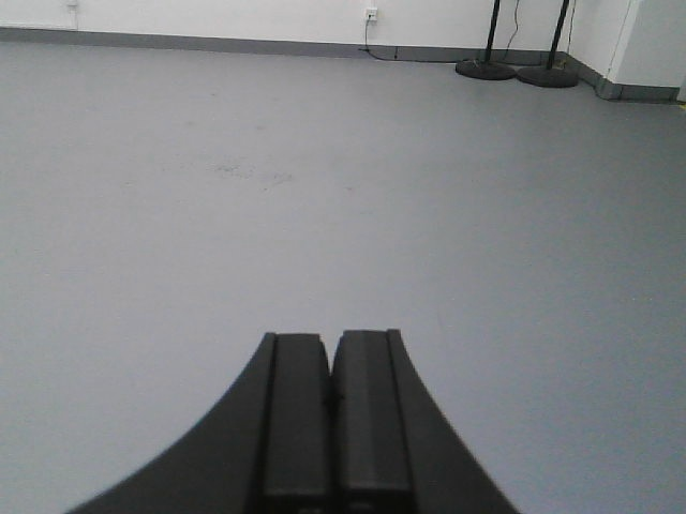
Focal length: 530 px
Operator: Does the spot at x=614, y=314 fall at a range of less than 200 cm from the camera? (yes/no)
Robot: Yes.
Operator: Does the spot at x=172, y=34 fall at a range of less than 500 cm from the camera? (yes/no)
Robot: Yes.
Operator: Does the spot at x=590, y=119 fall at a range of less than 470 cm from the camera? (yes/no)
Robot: Yes.
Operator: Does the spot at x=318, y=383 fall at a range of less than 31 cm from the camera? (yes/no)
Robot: Yes.
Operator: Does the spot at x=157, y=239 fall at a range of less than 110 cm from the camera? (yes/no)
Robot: No.
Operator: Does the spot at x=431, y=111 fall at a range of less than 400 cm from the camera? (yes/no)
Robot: Yes.
